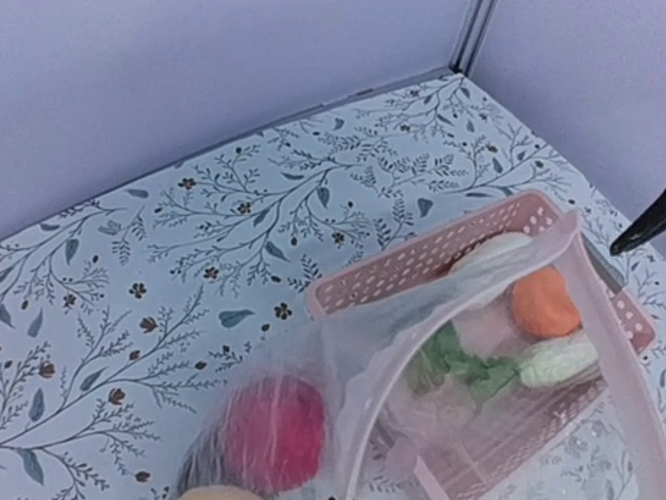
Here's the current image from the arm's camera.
- Tell me: the point at (222, 54) or the point at (652, 143), which is nearer the camera? Answer in a sentence.
- Looking at the point at (222, 54) and the point at (652, 143), the camera sits closer to the point at (222, 54).
- Is the distance from the camera to the point at (549, 368) greater than the distance to the point at (296, 87)? True or false?
- false
- Estimate the distance between the camera and the point at (45, 385). Report lengths in inches. Round it. Answer in a sentence.
- The picture puts the point at (45, 385) at a depth of 15 in.
- What depth would a depth sensor at the camera report for the point at (430, 195)? Report lengths in inches. Round it. Answer in a sentence.
- Looking through the camera, the point at (430, 195) is about 23 in away.
- Report the depth value at the point at (454, 192). Report lengths in inches. Round it. Answer in a sentence.
- The z-distance from the camera to the point at (454, 192) is 23 in.
- Distance from the point at (652, 143) to the point at (549, 368)? Report lengths in inches. Round it. Answer in a sentence.
- The Euclidean distance from the point at (549, 368) to the point at (652, 143) measures 17 in.
